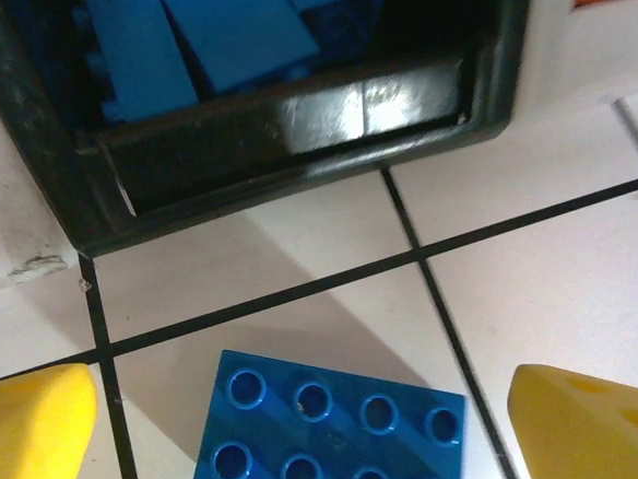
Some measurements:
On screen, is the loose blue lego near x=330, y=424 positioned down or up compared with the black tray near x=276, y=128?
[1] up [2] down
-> 2
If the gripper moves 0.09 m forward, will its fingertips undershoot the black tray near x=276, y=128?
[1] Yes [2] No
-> 2
